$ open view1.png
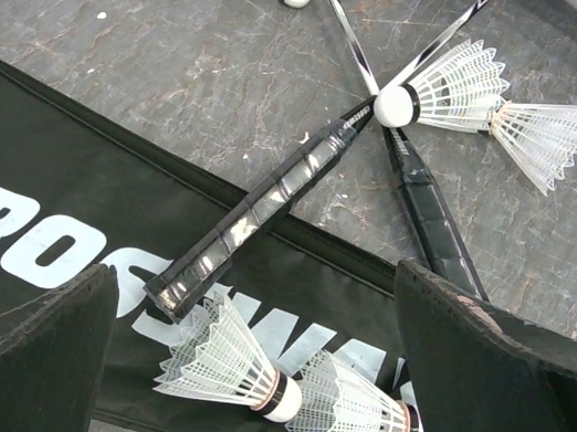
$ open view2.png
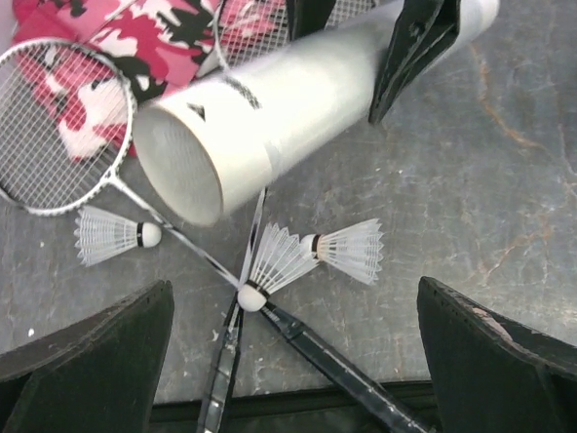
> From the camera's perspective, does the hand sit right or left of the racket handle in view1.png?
right
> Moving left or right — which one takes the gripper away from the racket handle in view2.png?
left
